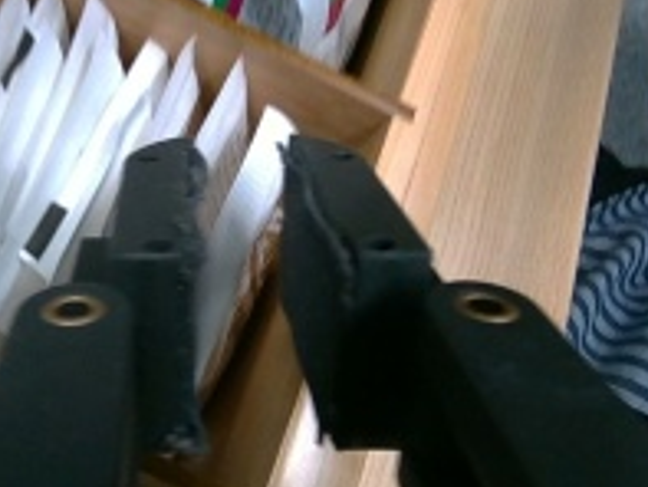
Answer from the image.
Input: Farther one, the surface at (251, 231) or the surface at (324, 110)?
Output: the surface at (324, 110)
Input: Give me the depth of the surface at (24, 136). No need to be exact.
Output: 99mm
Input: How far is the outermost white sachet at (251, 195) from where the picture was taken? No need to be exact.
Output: 107mm
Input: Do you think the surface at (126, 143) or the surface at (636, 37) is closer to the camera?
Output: the surface at (126, 143)
